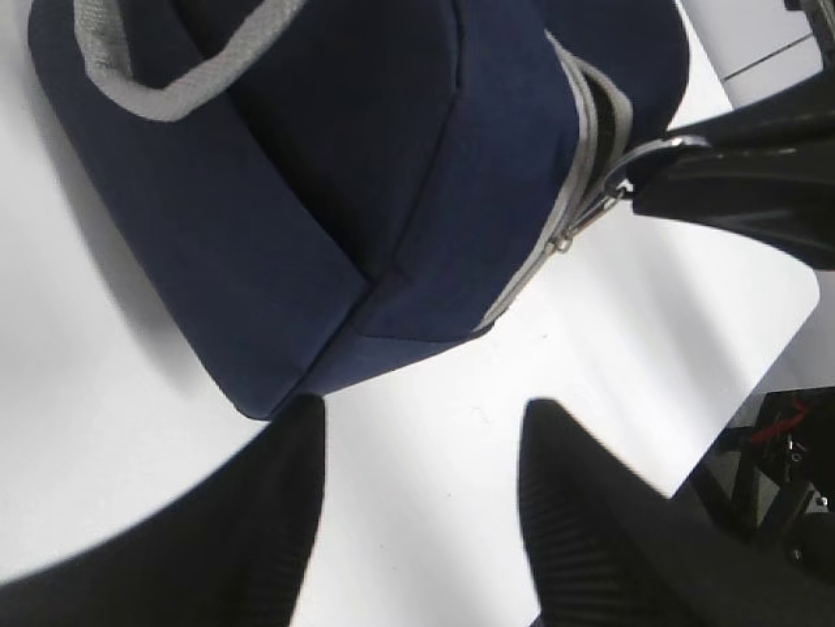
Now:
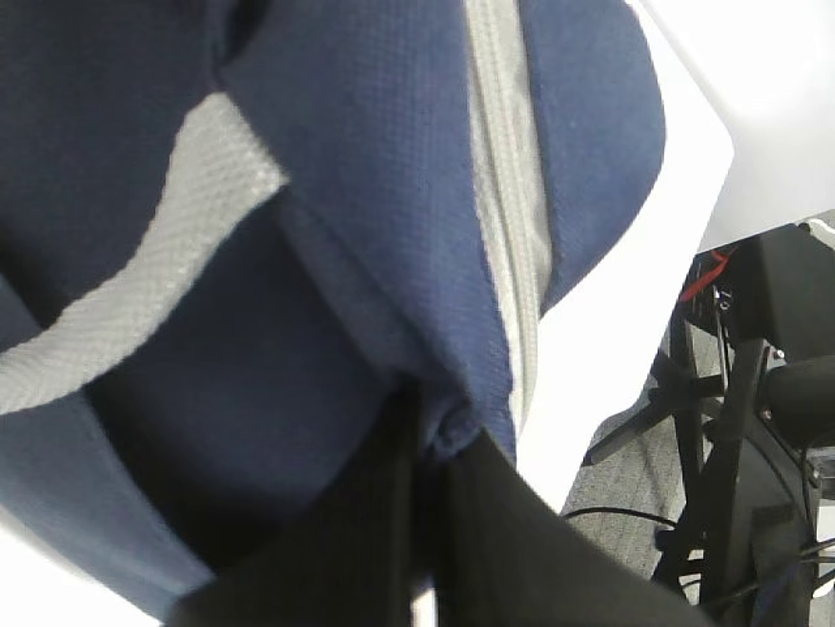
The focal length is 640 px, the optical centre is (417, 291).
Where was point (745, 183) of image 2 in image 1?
[827, 332]
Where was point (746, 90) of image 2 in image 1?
out of view
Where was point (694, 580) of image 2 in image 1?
out of view
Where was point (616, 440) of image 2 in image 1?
hidden
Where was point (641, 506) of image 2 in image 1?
out of view
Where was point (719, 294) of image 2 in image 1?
[793, 445]
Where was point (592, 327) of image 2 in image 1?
[636, 420]
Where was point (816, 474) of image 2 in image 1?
out of view
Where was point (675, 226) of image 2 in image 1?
[740, 352]
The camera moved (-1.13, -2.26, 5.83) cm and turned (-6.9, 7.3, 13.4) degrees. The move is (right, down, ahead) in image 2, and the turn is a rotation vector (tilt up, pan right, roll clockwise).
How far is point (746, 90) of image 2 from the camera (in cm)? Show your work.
In image 1: out of view, so can't triangulate
Depth: about 68.1 cm
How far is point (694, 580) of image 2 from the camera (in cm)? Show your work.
In image 1: out of view, so can't triangulate
Depth: about 53.4 cm
